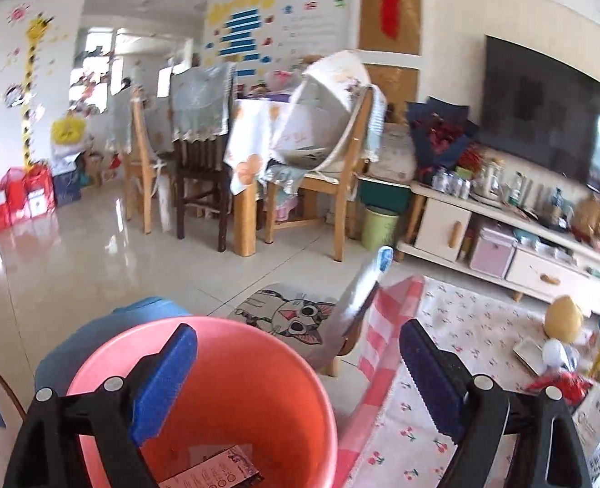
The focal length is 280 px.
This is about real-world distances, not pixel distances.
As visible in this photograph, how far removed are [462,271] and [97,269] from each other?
6.407ft

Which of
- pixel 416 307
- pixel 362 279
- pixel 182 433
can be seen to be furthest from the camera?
pixel 362 279

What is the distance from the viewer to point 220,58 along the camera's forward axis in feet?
6.623

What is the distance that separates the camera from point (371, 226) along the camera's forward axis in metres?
1.580

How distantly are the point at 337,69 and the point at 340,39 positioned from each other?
741 millimetres

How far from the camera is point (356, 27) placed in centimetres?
141.0

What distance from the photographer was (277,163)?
141.3 cm

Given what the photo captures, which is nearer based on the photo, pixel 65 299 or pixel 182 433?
pixel 182 433

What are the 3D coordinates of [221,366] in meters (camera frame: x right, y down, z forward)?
(-0.078, 0.122, 0.251)

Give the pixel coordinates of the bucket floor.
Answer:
(275, 462)

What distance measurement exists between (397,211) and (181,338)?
60.46 inches

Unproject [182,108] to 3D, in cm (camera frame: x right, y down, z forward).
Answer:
(-56.0, -65.3, 113.9)

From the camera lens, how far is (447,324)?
0.359m

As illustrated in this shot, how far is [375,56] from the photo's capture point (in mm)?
1431

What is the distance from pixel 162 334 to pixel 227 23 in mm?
2678

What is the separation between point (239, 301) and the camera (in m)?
1.107

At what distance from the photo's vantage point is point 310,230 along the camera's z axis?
5.992 ft

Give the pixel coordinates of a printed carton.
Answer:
(210, 485)

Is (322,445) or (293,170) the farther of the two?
(293,170)
